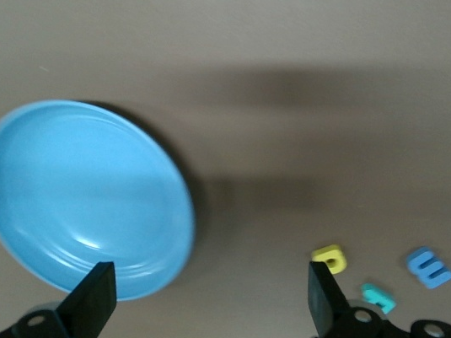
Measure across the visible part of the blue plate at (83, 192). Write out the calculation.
Actual span ≈ 19.8 cm
Opposite edges: (3, 118), (168, 283)
Apparent span = √((168 - 3)² + (283 - 118)²) = 233 px
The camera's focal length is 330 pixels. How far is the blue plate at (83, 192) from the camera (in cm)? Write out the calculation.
Depth = focal length · actual span / apparent span = 330 · 19.8 / 233 = 28.0 cm
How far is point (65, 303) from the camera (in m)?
0.12
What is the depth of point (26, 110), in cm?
26.1
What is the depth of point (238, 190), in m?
0.29
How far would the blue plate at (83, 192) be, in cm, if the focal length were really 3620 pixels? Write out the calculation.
Depth = focal length · actual span / apparent span = 3620 · 19.8 / 233 = 307.6 cm
